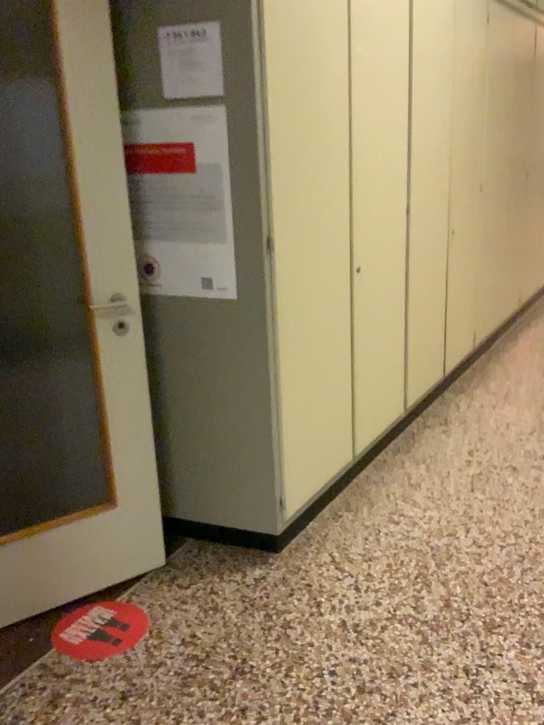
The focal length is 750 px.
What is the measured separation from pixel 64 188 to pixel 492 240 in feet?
11.1

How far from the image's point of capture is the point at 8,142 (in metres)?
2.57

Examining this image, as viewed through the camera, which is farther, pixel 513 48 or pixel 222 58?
pixel 513 48

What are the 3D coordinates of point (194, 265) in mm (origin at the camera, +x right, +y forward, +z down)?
(-255, 2476, -318)

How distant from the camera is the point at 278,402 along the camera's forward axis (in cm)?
257

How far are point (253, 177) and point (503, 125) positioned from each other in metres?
3.13

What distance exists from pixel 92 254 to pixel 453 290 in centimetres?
254

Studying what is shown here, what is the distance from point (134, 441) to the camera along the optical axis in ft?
8.24

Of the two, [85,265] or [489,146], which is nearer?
[85,265]

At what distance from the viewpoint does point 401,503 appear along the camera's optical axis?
9.90ft

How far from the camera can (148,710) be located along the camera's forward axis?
1.97 metres

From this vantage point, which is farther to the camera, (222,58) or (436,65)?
(436,65)

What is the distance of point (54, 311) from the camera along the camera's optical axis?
2.68 metres

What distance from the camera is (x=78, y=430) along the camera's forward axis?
9.45 feet

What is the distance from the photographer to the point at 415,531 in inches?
111

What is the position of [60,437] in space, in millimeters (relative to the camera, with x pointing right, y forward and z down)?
(-810, 2887, 288)

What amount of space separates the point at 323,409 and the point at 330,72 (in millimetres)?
1220

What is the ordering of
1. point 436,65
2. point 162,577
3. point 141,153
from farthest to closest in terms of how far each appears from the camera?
point 436,65 → point 162,577 → point 141,153

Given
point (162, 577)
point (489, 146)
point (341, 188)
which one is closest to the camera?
point (162, 577)

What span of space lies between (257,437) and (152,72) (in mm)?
1212

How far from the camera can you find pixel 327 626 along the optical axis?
2.29 m

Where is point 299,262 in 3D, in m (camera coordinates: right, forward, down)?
(0.09, 2.60, -0.35)

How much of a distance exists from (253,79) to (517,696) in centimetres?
189
